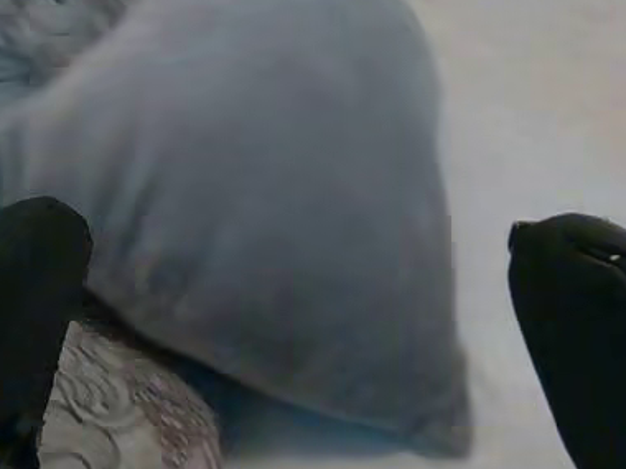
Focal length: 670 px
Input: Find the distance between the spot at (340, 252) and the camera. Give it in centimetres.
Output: 30.9 cm.
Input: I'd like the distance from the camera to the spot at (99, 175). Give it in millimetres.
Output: 261 mm.
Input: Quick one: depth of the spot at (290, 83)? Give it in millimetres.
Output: 321 mm.
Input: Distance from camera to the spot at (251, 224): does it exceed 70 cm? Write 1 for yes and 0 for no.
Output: 0
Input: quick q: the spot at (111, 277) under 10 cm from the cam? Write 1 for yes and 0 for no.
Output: 0
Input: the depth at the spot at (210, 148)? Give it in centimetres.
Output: 28.0 cm.
